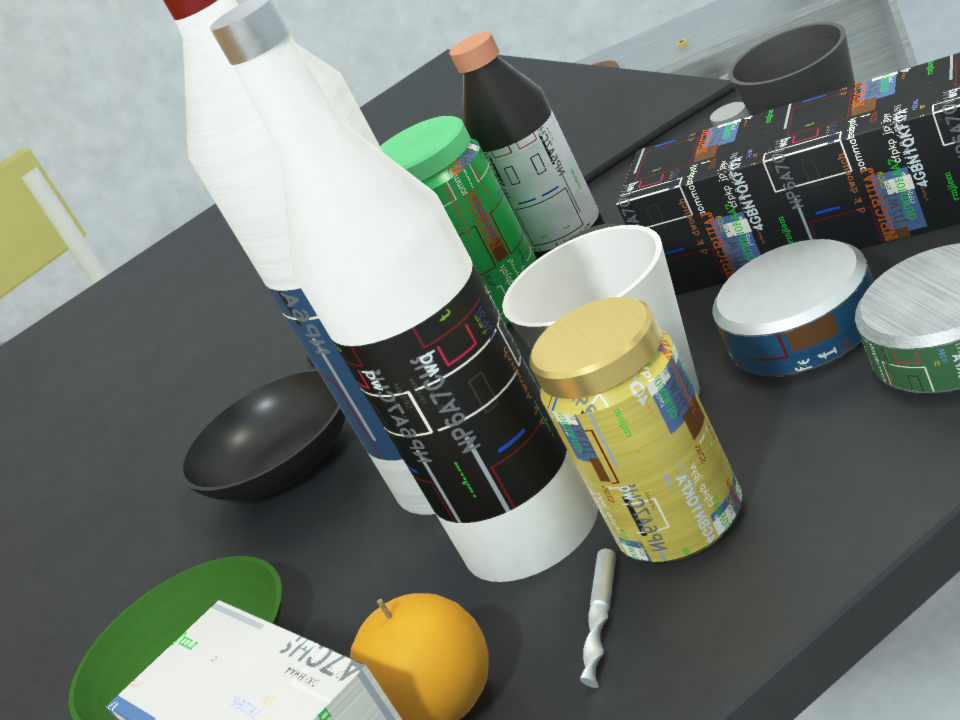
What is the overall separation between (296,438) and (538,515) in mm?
284

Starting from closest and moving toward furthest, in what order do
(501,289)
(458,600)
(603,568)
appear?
(603,568)
(458,600)
(501,289)

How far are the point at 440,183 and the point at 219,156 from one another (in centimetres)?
21.9

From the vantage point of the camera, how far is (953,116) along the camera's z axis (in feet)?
2.569

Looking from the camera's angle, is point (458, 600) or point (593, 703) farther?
point (458, 600)

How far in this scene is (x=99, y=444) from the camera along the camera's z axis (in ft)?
3.619

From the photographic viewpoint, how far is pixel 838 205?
0.832 meters

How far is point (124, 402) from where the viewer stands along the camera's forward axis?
3.769 feet

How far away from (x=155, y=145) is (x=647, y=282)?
335.3 cm

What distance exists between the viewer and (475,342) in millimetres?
678

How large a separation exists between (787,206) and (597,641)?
307 mm

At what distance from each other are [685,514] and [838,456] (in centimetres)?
8.6

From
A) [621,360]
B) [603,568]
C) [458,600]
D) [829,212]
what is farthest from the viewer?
[829,212]

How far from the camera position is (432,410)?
682mm

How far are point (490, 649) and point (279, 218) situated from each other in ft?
0.764

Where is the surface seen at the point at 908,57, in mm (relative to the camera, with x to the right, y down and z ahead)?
(566, -399, 1940)

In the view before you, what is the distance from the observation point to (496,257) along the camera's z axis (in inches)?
36.83

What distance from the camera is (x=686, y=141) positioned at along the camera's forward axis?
2.944ft

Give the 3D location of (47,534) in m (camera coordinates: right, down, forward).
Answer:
(-0.299, 0.120, 1.015)

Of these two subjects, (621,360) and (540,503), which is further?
(540,503)

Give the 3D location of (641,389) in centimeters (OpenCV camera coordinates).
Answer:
(7.0, 1.3, 63.9)

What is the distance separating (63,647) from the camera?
2.879 feet

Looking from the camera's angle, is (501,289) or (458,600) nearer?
(458,600)
